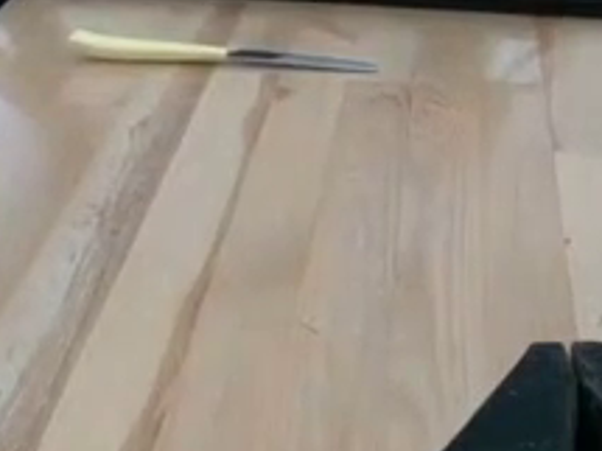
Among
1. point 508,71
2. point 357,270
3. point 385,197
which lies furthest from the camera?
point 508,71

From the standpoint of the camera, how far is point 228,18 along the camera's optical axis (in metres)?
0.727

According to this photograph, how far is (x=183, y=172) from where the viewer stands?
0.556 metres

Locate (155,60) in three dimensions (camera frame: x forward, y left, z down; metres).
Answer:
(0.669, 0.099, -0.117)

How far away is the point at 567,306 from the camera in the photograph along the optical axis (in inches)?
17.59

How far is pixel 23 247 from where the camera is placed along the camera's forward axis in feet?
1.665

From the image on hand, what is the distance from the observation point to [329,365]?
425mm

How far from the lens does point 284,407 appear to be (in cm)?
40.7

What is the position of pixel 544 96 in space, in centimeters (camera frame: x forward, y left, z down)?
(61.5, -17.2, -9.1)

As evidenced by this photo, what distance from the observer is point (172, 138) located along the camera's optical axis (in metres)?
0.588

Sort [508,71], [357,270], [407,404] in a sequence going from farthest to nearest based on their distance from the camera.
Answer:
1. [508,71]
2. [357,270]
3. [407,404]

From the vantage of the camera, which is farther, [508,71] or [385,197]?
[508,71]

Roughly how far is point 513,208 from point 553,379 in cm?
43.7

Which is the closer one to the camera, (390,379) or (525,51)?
(390,379)

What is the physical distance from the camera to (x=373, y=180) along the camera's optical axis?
54.3 centimetres

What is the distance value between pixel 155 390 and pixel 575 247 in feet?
0.759

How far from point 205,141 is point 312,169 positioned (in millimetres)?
74

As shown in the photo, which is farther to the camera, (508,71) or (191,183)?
(508,71)

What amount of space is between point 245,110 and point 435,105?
12.7cm

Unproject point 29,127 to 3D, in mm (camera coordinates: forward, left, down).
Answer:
(605, 165, -61)

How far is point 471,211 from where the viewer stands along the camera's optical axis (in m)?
0.513

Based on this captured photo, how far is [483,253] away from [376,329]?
8.1 cm

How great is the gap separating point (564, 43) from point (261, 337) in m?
0.381
